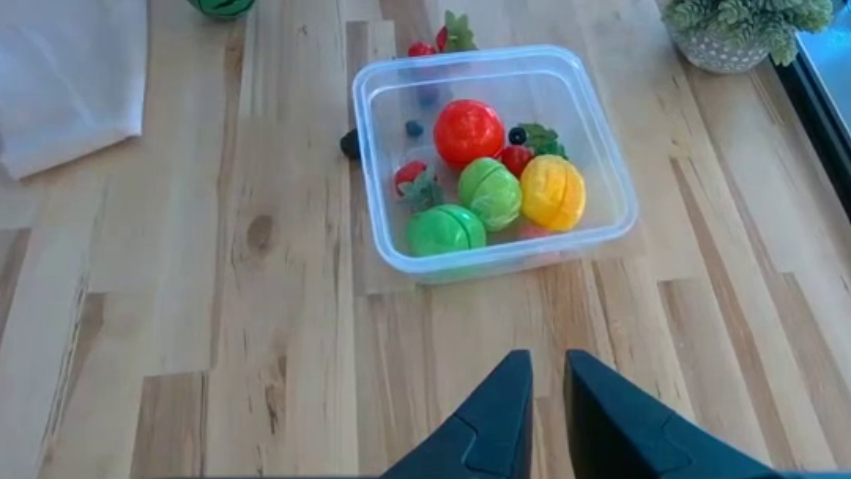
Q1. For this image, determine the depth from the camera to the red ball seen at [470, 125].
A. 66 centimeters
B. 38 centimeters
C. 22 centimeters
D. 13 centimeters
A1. B. 38 centimeters

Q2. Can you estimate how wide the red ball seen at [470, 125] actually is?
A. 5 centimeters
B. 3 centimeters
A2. A. 5 centimeters

